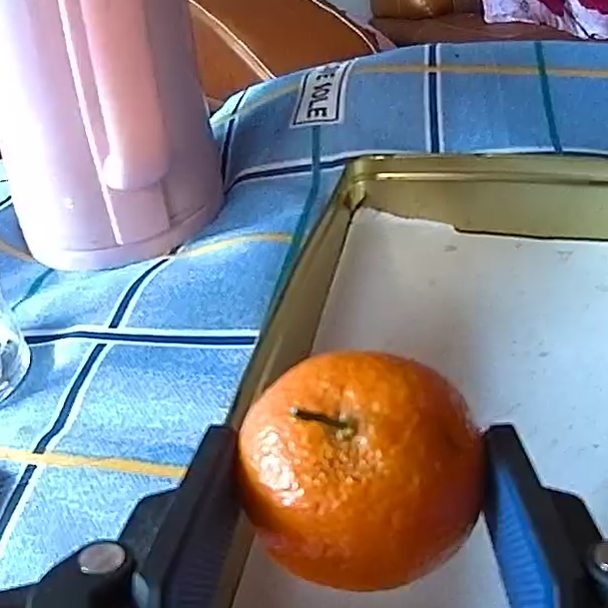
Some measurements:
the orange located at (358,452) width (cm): 4.3
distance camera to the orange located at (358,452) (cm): 9.8
